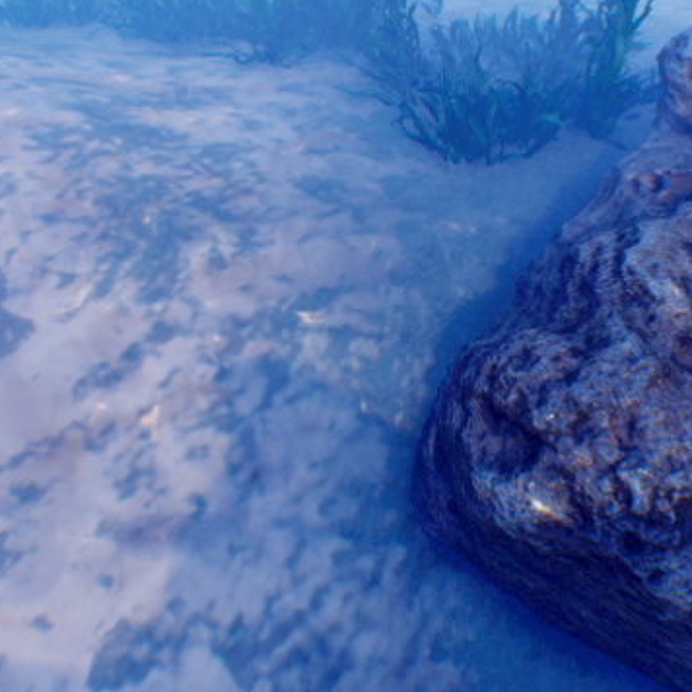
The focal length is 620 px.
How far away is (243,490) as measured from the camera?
17.7 feet

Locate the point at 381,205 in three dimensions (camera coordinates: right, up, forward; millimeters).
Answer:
(435, 1621, 6906)

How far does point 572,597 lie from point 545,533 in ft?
2.90

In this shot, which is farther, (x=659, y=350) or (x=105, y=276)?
(x=105, y=276)

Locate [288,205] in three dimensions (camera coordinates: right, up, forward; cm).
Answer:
(-59, 159, 690)

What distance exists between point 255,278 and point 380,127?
3.32 meters

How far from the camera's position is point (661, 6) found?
42.9ft

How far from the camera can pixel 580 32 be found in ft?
30.1

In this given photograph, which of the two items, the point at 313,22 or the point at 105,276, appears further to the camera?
the point at 313,22

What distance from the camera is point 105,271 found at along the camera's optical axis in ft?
21.1

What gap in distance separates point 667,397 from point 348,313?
10.3 ft

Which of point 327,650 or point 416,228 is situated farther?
point 416,228

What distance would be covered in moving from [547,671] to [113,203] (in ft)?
19.5

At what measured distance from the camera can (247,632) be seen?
16.4 feet

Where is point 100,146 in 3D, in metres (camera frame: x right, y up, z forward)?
(-2.74, 2.32, 7.37)

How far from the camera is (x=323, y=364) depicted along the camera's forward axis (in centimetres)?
582

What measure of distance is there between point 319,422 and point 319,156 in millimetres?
3685

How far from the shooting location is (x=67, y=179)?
706 centimetres

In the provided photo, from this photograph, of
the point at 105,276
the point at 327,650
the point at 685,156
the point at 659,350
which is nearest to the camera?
the point at 659,350

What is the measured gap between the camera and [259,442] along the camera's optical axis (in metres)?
5.54

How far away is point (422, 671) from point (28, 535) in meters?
3.14

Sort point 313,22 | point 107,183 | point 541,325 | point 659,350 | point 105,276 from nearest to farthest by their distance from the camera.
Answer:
1. point 659,350
2. point 541,325
3. point 105,276
4. point 107,183
5. point 313,22

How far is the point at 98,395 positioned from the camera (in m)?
5.81
